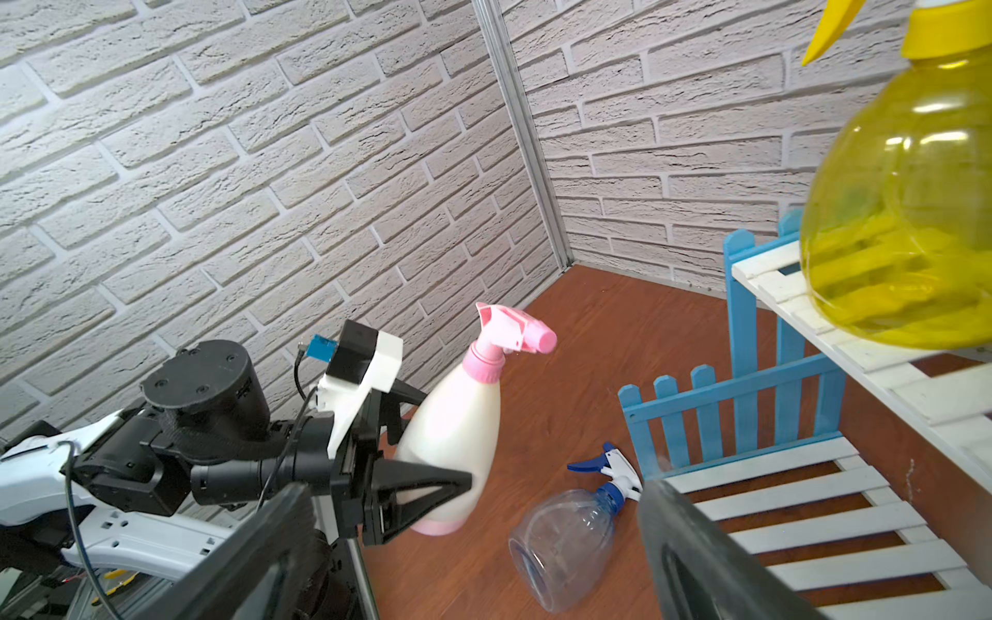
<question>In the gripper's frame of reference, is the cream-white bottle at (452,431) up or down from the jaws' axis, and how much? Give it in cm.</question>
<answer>11.5 cm down</answer>
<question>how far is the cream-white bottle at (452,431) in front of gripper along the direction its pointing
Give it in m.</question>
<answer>Around 0.138 m</answer>
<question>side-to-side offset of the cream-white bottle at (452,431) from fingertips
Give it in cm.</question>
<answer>2.2 cm to the left</answer>
